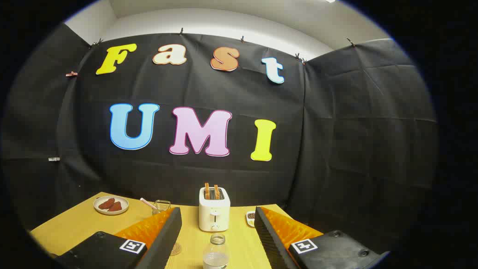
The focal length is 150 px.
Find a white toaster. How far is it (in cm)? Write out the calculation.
Position in the image: (214, 208)
Opposite edges: (198, 207), (230, 207)
Span in the image = 230 - 198 = 32 px
Physical span ≈ 11.8 cm
Distance = focal length × physical span / span in the image = 150 × 11.8 / 32 = 55.3 cm
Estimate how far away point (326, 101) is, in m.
0.846
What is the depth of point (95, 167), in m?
0.740
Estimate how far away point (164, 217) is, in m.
0.116
